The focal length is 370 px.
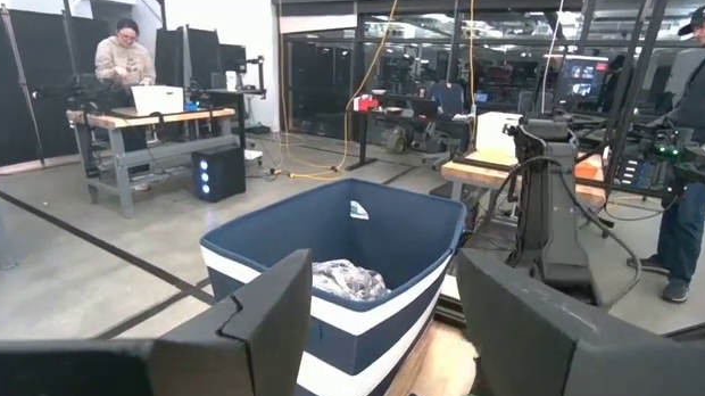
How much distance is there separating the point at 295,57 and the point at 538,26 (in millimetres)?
3468

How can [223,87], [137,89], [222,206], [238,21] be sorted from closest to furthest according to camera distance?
1. [137,89]
2. [222,206]
3. [223,87]
4. [238,21]

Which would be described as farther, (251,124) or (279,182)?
(251,124)

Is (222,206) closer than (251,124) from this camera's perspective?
Yes

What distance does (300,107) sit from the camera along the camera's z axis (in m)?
5.97

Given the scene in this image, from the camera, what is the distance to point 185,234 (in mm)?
3164

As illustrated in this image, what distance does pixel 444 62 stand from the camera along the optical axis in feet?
16.79

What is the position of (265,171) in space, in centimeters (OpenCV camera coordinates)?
(-118.0, -36.1, 501.1)

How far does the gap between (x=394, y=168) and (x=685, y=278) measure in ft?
11.24

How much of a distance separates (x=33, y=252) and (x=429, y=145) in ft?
14.85

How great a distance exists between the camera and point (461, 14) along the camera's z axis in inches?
190.37

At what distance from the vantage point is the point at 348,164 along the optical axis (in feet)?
17.53

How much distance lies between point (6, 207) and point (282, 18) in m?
4.26

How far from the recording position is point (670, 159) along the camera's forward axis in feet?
5.99

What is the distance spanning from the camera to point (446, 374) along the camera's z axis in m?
0.64

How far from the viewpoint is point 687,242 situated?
7.427 ft

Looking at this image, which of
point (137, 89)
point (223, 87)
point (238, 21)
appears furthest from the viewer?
point (238, 21)

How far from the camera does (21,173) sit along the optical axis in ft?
14.72

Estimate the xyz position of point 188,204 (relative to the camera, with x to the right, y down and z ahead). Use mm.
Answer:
(-1726, 66, 3869)

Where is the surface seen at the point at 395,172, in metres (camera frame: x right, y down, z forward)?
(0.590, -0.353, 5.108)

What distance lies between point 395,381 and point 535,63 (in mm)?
5020

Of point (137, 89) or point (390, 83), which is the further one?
point (390, 83)

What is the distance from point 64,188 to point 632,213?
598.0 centimetres
